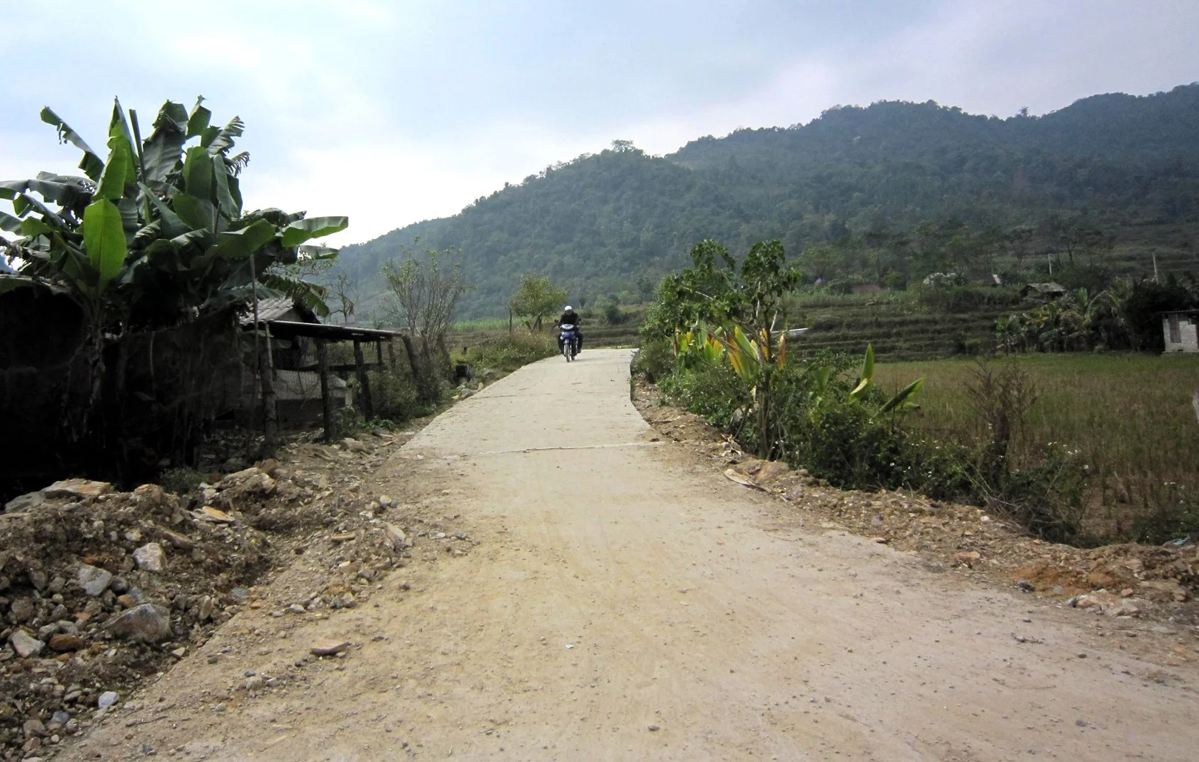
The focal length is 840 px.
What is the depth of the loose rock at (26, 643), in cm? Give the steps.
Opposite edges: (9, 635), (39, 653)
Actual size ≈ 17.2 cm
Size in the image = √((39 - 9)² + (653 - 635)²) = 35 px
Depth = focal length · actual size / size in the image = 840 · 17.2 / 35 = 412.8 cm
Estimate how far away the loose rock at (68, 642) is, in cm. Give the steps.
Opposite edges: (48, 643), (84, 642)
Actual size ≈ 18.1 cm
Size in the image = √((84 - 48)² + (643 - 642)²) = 36 px
Depth = focal length · actual size / size in the image = 840 · 18.1 / 36 = 422.3 cm
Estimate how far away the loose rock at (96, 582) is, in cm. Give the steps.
Opposite edges: (75, 578), (112, 578)
Actual size ≈ 21.2 cm
Size in the image = 112 - 75 = 37 px
Depth = focal length · actual size / size in the image = 840 · 21.2 / 37 = 481.3 cm
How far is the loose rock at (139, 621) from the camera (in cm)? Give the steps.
Opposite edges: (105, 629), (170, 620)
Actual size ≈ 35.2 cm
Size in the image = √((170 - 105)² + (629 - 620)²) = 66 px
Depth = focal length · actual size / size in the image = 840 · 35.2 / 66 = 448.0 cm
